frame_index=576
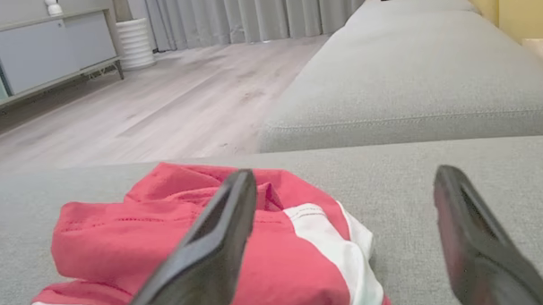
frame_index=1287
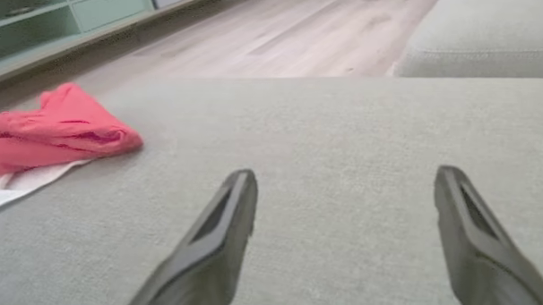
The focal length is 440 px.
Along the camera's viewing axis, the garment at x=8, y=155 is 0.432 metres out.
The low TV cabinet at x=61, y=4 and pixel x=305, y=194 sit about 2.226 metres from each other.
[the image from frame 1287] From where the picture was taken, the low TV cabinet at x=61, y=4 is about 2.168 metres away.
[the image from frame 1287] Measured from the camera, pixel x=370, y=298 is 0.217 metres away.
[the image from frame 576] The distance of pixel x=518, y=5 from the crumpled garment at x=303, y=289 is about 1.318 metres.
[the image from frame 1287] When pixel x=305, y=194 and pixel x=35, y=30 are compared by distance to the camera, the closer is pixel x=305, y=194.
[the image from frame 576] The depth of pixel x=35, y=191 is 0.561 metres.
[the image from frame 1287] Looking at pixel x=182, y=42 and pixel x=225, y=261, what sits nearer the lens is pixel x=225, y=261.
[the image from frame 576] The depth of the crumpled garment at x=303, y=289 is 0.199 metres.
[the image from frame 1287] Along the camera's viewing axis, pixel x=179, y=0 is 2.717 metres out.
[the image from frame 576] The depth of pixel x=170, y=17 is 4.331 metres.
